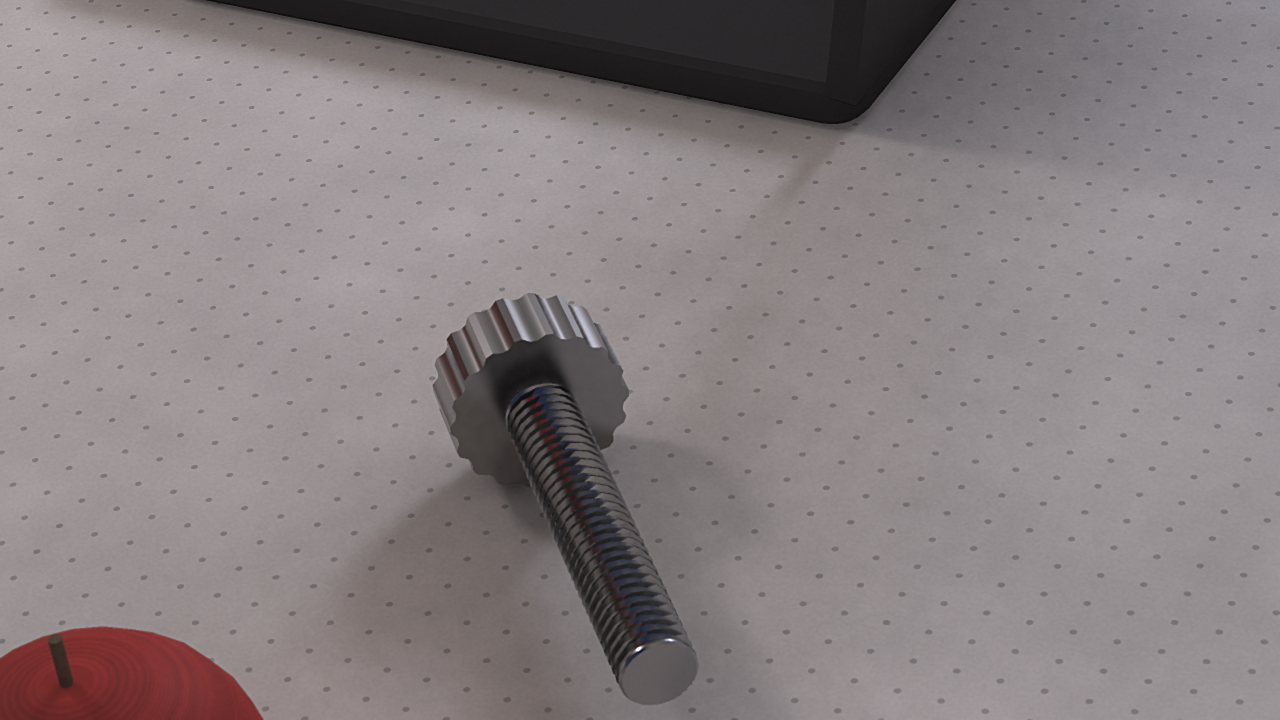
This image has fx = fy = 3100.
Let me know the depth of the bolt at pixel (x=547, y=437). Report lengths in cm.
62.5
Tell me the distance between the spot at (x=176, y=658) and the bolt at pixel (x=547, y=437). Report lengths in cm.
11.3
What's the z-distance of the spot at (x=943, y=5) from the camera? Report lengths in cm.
78.8
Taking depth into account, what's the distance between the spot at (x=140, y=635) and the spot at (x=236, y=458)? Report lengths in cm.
13.1
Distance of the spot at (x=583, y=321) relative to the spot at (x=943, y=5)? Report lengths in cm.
18.6
